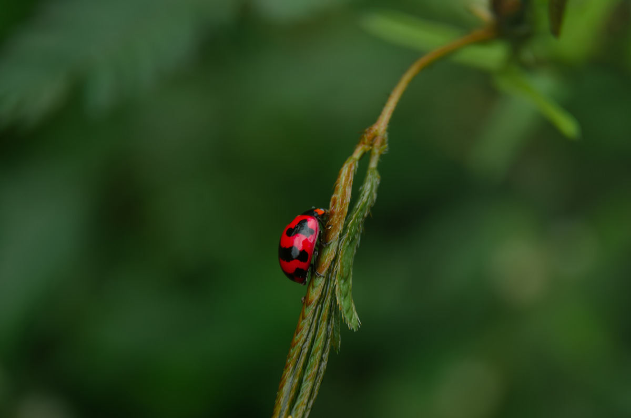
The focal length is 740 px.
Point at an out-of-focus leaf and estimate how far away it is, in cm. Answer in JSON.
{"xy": [432, 38], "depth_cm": 6.3}
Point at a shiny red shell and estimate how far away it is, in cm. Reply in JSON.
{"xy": [299, 244], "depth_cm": 6.0}
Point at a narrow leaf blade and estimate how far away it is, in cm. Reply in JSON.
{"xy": [539, 102], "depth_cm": 5.3}
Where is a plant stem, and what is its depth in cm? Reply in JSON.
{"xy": [421, 65], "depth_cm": 4.6}
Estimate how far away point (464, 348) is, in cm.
8.5
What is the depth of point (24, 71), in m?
0.066
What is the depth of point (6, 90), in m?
0.063
